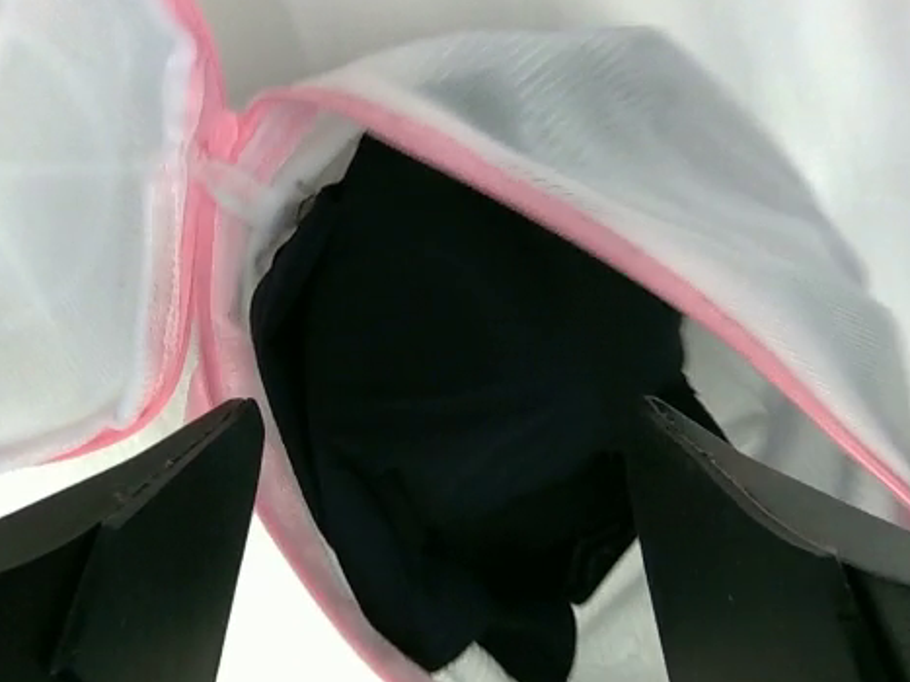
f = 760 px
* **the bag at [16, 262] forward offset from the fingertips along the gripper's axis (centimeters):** 7.2
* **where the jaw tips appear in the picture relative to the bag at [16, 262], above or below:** below
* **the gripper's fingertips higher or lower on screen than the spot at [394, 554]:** higher
